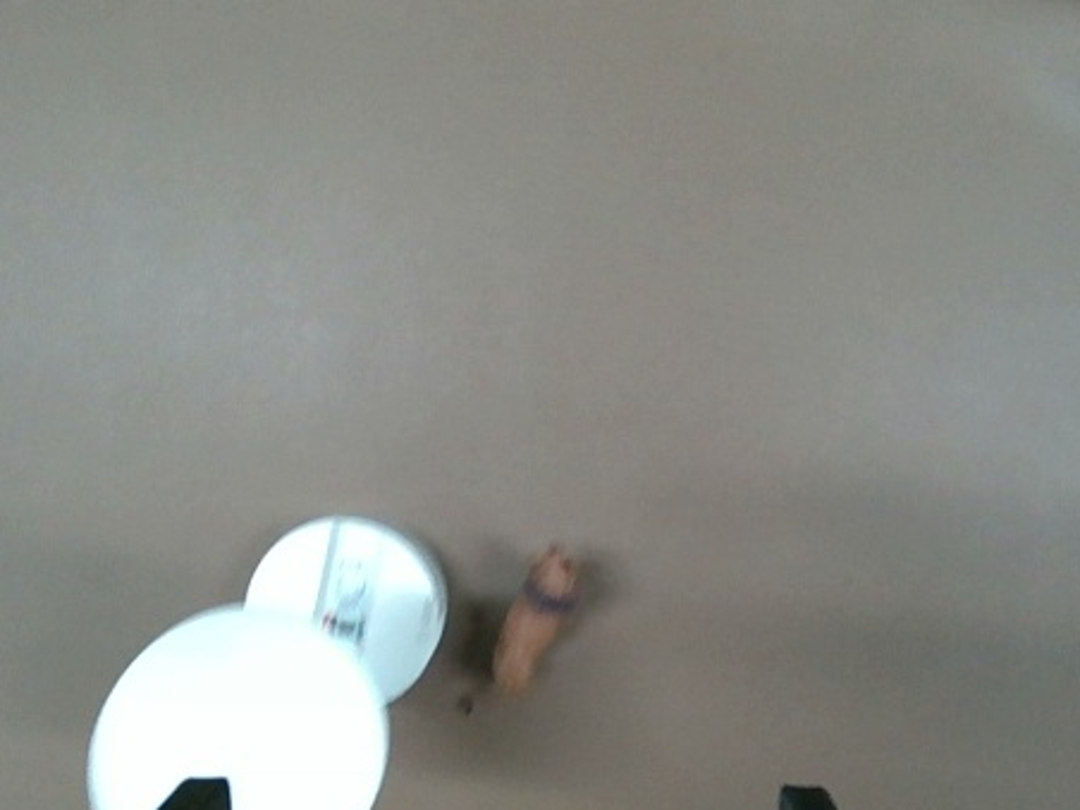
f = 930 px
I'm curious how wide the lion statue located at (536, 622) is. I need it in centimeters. 3.3 centimeters
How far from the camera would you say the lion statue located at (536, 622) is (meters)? 0.528 meters
